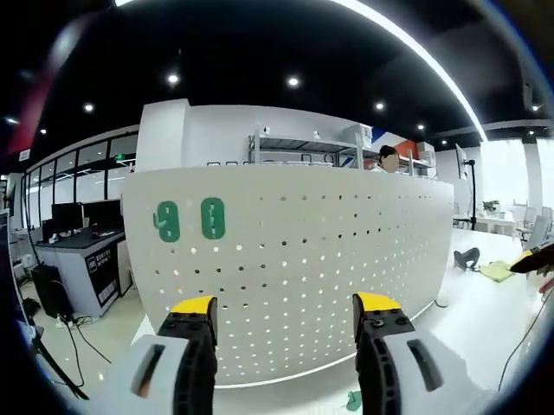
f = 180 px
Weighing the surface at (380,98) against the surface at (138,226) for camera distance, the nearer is the surface at (138,226).
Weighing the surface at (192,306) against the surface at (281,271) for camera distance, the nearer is the surface at (192,306).
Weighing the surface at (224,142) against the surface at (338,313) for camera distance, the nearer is the surface at (338,313).
